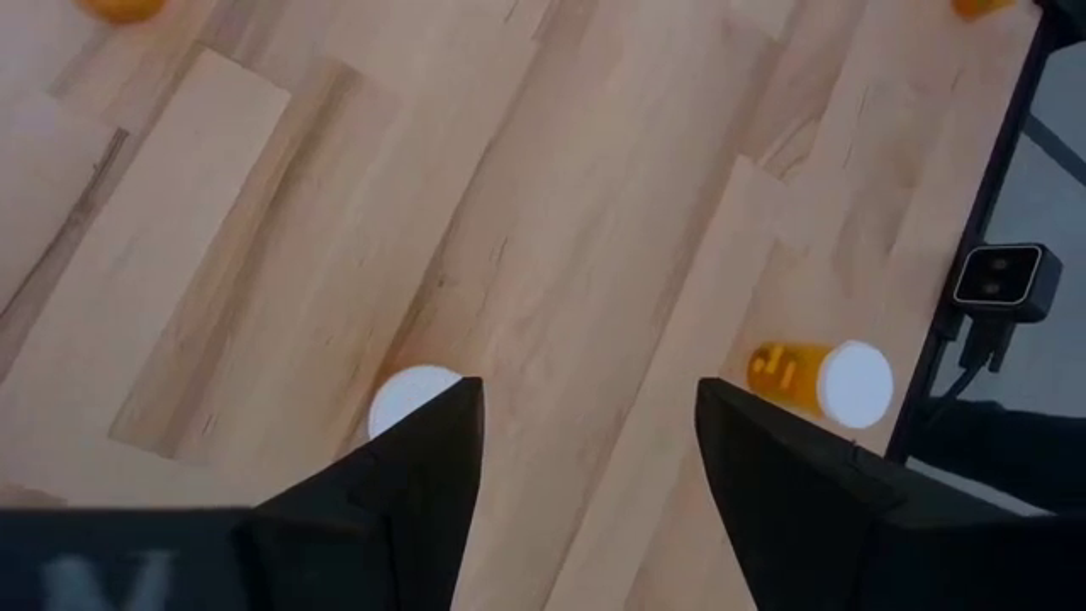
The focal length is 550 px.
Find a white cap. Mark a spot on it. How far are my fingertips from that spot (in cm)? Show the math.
Where the fingertips would meet: at (597, 407), depth ≈ 11.0 cm
White cap: at (857, 374), depth ≈ 28.6 cm
Forward = object depth − fingertip depth = 28.6 − 11.0 = 17.6 cm
Right of the fingertips ≈ 15.3 cm
Down from the fingertips ≈ 1.4 cm
Total distance = √(forward² + right² + down²) = √(17.6² + 15.3² + 1.4²) = 23.4 cm
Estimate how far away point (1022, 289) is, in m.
0.350
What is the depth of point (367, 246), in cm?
27.2
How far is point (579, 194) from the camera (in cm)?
30.7
